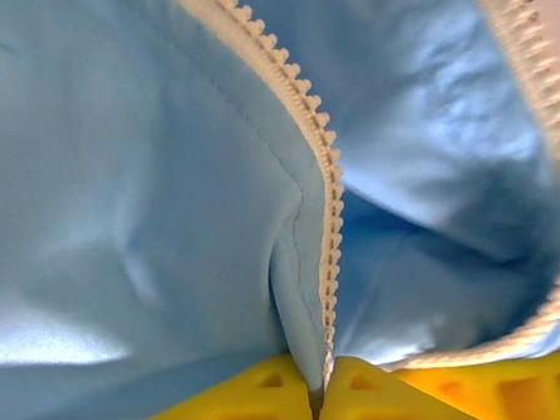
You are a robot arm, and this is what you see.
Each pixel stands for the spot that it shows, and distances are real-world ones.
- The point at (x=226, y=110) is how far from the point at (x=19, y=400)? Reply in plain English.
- Straight-line distance, the point at (x=19, y=400) to the point at (x=226, y=110): 9.4 centimetres.
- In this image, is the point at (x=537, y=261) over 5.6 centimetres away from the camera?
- Yep.
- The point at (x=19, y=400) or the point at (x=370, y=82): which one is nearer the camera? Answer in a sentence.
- Between the point at (x=19, y=400) and the point at (x=370, y=82), the lens is nearest to the point at (x=370, y=82).
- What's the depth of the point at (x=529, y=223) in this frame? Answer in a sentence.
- From where the picture was taken, the point at (x=529, y=223) is about 11.7 centimetres away.
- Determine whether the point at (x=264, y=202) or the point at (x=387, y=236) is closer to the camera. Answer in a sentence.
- Comparing how far the point at (x=264, y=202) and the point at (x=387, y=236) are from the camera, the nearer is the point at (x=264, y=202).
